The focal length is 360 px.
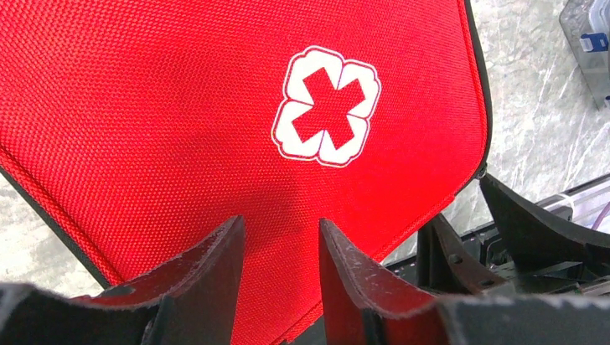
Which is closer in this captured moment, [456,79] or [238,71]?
[238,71]

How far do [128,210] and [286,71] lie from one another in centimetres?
9.0

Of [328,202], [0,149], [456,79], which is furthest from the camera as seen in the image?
[456,79]

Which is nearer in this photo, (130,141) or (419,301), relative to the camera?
(419,301)

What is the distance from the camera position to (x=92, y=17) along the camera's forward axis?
0.412 ft

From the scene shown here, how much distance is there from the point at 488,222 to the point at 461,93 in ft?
0.903

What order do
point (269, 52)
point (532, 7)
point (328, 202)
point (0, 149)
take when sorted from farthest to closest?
1. point (532, 7)
2. point (328, 202)
3. point (269, 52)
4. point (0, 149)

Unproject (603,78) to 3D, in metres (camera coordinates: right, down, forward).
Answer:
(0.381, -0.120, 0.472)

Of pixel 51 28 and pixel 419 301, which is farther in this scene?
pixel 51 28

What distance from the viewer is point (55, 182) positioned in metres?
0.129

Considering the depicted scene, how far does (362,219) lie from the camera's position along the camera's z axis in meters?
0.209

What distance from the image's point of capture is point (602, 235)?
0.238 metres

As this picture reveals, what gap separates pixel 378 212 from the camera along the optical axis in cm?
21.6

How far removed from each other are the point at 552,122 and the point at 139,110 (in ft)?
1.713

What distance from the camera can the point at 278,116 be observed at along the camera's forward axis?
0.550ft

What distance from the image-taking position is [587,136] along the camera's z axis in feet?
1.768

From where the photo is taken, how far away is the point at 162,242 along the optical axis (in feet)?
0.501

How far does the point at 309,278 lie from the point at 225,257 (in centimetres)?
10.1

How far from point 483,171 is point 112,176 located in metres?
0.251

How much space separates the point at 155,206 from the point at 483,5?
379mm

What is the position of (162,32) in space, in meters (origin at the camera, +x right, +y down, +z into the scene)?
(-0.055, -0.054, 0.138)

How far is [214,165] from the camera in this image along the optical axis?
0.515ft

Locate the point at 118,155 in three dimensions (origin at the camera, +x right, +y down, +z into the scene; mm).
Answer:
(-72, -7, 137)
